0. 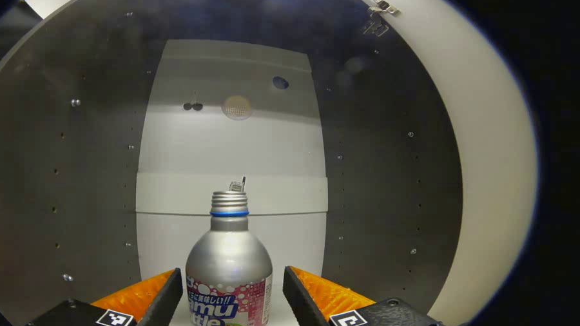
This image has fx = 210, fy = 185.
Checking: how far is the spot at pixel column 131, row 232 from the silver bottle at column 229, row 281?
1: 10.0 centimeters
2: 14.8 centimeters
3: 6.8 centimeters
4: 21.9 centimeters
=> 4
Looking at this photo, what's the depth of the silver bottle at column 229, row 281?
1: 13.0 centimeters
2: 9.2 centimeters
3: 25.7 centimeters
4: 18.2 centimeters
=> 2
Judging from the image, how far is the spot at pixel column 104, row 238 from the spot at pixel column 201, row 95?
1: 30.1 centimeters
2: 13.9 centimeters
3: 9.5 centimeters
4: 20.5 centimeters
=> 1
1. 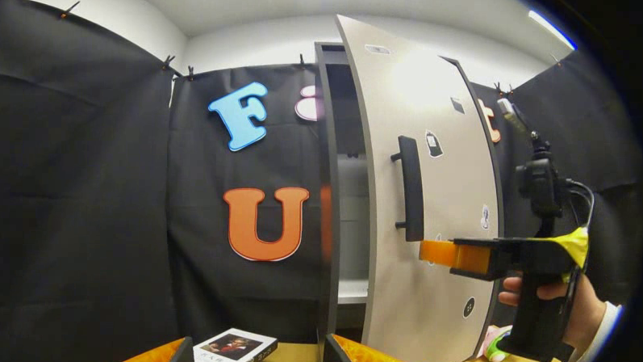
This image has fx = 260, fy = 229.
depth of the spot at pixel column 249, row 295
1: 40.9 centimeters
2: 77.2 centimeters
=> 2
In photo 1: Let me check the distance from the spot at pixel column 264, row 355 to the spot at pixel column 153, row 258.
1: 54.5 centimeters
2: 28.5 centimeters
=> 1
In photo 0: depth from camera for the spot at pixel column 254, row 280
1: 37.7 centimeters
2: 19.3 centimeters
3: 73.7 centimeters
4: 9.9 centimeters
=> 4
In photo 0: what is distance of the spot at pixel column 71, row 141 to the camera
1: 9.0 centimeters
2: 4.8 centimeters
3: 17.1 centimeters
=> 1
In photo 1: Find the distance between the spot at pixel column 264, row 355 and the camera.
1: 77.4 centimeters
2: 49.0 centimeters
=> 2
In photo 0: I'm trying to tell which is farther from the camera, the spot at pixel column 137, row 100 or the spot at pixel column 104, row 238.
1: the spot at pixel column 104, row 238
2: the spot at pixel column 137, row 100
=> 2
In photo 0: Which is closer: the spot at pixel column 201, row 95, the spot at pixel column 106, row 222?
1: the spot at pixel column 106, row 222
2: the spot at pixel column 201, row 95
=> 1
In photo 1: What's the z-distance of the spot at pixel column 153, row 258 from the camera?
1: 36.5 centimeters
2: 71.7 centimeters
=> 2
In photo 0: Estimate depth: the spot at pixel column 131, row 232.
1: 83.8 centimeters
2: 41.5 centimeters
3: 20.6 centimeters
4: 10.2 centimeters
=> 3
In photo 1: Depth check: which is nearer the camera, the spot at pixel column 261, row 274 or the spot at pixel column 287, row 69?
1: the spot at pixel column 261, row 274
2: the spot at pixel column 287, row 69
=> 1
